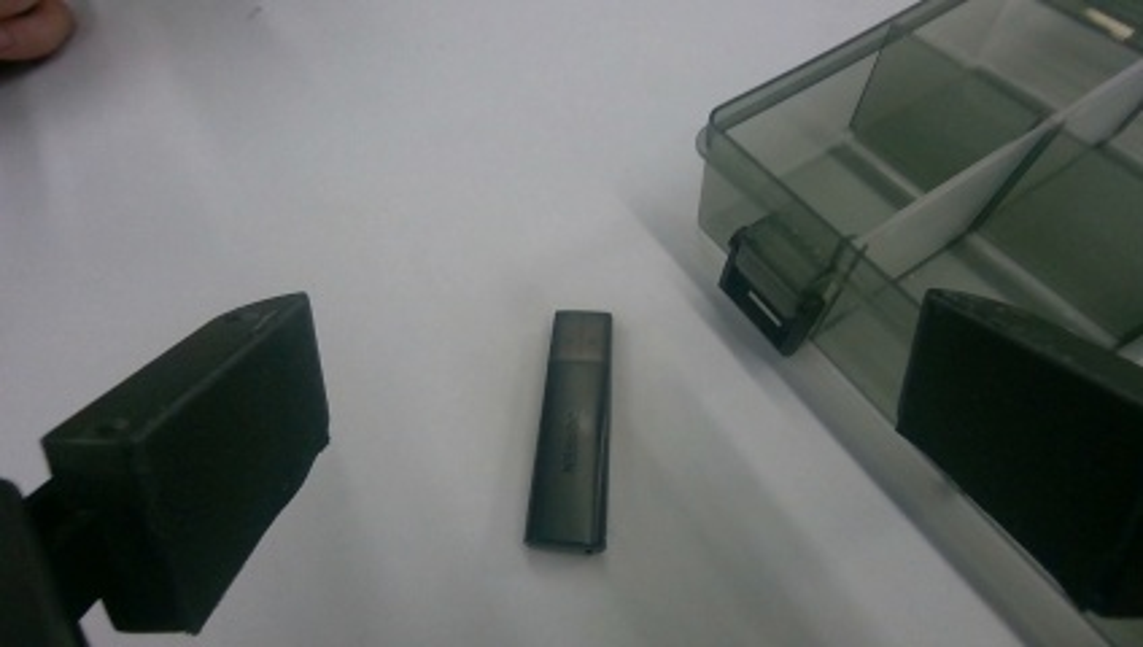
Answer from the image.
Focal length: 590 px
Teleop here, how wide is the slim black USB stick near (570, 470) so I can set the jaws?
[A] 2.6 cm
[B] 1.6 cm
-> [B] 1.6 cm
